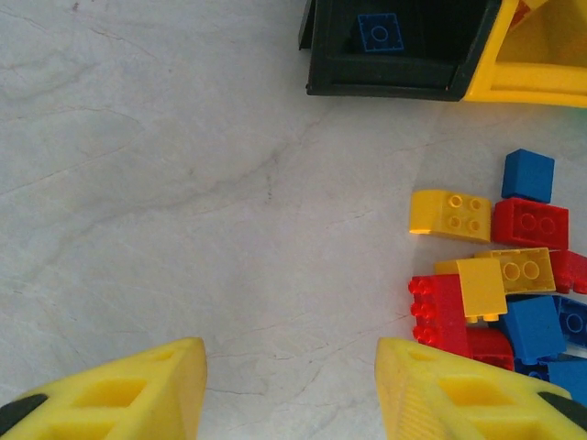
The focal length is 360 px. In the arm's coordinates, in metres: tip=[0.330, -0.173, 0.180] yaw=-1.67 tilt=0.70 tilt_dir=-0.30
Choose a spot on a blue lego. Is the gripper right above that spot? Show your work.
Blue lego: at (528, 173)
Where the gripper would land: (250, 326)
Gap right in the picture ≈ 0.215 m
Gap up in the picture ≈ 0.114 m
Picture right, in the arm's axes = (cos(yaw), sin(yaw)) = (cos(-1.67), sin(-1.67)) = (-0.099, -0.995)
Picture up, in the arm's axes = (-sin(yaw), cos(yaw)) = (0.995, -0.099)
Move = gap right × picture right + gap up × picture up = 0.215 × (-0.099, -0.995) + 0.114 × (0.995, -0.099) = (0.092, -0.225) m
Target = tip + move = (0.330, -0.173) + (0.092, -0.225) = (0.422, -0.398) m
Distance to move = √(0.092² + (-0.225)²) = 0.243 m
Lined up (within 0.02 m)? 0.243 ≥ 0.02, so no
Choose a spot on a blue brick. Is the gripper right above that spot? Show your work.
Blue brick: at (530, 325)
Where the gripper would land: (250, 326)
Gap right in the picture ≈ 0.187 m
Gap up in the picture ≈ -0.001 m
Picture right, in the arm's axes = (cos(yaw), sin(yaw)) = (cos(-1.67), sin(-1.67)) = (-0.099, -0.995)
Picture up, in the arm's axes = (-sin(yaw), cos(yaw)) = (0.995, -0.099)
Move = gap right × picture right + gap up × picture up = 0.187 × (-0.099, -0.995) + (-0.001) × (0.995, -0.099) = (-0.020, -0.186) m
Target = tip + move = (0.330, -0.173) + (-0.020, -0.186) = (0.310, -0.359) m
Distance to move = √((-0.020)² + (-0.186)²) = 0.187 m
Lined up (within 0.02 m)? 0.187 ≥ 0.02, so no
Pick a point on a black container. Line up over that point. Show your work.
Black container: at (445, 32)
Where the gripper would land: (250, 326)
Gap right in the picture ≈ 0.144 m
Gap up in the picture ≈ 0.219 m
Picture right, in the arm's axes = (cos(yaw), sin(yaw)) = (cos(-1.67), sin(-1.67)) = (-0.099, -0.995)
Picture up, in the arm's axes = (-sin(yaw), cos(yaw)) = (0.995, -0.099)
Move = gap right × picture right + gap up × picture up = 0.144 × (-0.099, -0.995) + 0.219 × (0.995, -0.099) = (0.204, -0.165) m
Target = tip + move = (0.330, -0.173) + (0.204, -0.165) = (0.534, -0.338) m
Distance to move = √(0.204² + (-0.165)²) = 0.262 m
Already lined up (within 0.02 m)? 0.262 ≥ 0.02, so no
